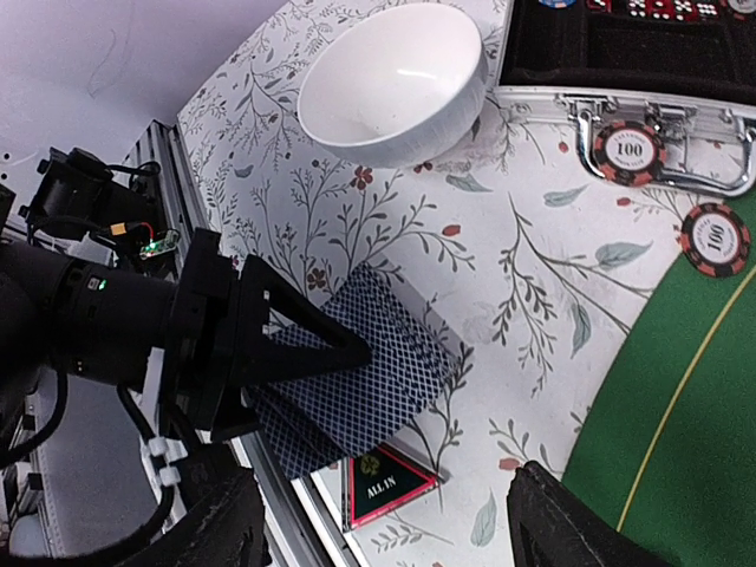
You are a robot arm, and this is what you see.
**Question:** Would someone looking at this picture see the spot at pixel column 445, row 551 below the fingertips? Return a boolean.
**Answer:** True

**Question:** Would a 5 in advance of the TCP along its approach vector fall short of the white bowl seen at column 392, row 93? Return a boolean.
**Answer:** True

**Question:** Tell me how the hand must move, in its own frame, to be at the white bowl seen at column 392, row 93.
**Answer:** Right 0.3 in; up 3.7 in; forward 9.1 in

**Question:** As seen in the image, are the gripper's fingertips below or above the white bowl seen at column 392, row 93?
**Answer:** Below

